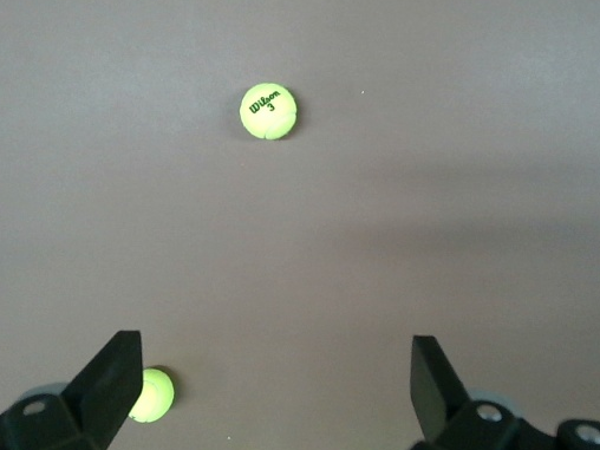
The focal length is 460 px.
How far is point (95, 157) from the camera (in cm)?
61.4
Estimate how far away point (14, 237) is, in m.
0.632
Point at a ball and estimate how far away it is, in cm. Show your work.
Position in the image: (269, 106)
Edge pixels: (240, 111), (295, 111)
Apparent span = 295 - 240 = 55 px
True span ~ 6.7 cm
Depth = focal length * true span / apparent span = 460 * 6.7 / 55 = 56.0 cm
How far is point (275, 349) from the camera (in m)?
0.649
